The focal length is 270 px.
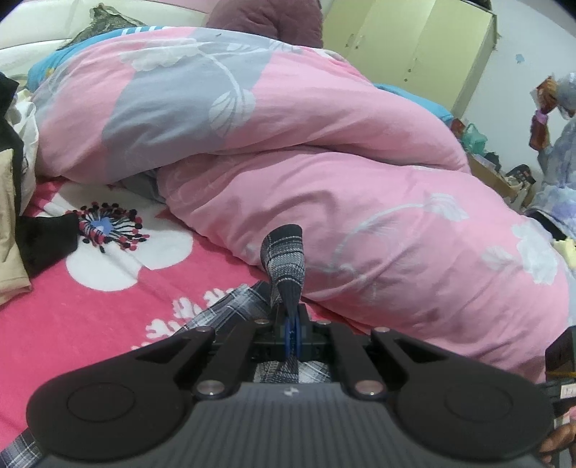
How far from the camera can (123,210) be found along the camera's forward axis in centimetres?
25.2

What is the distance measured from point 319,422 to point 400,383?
2.9 cm

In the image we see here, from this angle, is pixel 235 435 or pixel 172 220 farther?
pixel 172 220

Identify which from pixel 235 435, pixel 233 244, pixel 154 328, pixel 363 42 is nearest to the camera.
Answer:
pixel 235 435

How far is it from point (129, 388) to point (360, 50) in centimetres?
177.9

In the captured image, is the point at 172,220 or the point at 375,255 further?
the point at 172,220

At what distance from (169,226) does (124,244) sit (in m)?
0.06

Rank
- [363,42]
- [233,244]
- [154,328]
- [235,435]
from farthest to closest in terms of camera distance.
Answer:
[363,42]
[233,244]
[154,328]
[235,435]

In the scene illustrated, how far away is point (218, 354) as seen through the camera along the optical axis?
7.5 centimetres

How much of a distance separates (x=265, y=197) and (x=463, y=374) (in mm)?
190

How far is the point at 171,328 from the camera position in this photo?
183 millimetres

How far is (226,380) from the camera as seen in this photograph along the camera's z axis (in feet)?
0.20

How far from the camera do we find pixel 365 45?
1230 mm

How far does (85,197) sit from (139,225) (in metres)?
0.08

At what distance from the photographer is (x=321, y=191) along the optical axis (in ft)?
0.67

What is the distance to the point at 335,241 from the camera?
0.20 meters

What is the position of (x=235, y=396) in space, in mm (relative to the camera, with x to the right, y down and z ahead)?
(-13, 36, 57)

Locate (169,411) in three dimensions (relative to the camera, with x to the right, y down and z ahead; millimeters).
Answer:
(-27, 37, 47)

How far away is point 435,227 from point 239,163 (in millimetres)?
175

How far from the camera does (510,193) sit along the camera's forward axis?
3.533 feet

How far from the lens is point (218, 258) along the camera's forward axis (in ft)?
0.85

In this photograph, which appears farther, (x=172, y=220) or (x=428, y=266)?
(x=172, y=220)

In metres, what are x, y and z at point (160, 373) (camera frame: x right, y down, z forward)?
(-0.035, 0.034, 0.060)
